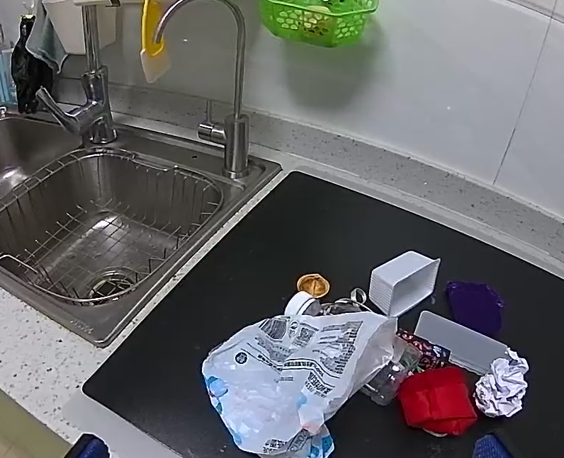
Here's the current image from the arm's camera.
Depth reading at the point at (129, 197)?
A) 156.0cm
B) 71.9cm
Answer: B)
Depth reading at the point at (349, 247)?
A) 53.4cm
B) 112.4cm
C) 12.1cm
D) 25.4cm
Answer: A)
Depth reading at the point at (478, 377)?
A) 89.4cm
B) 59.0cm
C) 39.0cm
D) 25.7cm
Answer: C)
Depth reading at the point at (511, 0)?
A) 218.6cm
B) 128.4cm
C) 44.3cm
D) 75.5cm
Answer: C)
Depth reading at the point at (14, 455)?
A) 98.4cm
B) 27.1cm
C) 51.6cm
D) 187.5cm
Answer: A)
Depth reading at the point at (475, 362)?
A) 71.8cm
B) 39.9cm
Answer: B)
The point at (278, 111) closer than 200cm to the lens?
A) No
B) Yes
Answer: B)
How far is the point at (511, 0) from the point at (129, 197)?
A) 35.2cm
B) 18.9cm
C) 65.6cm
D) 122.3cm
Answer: C)
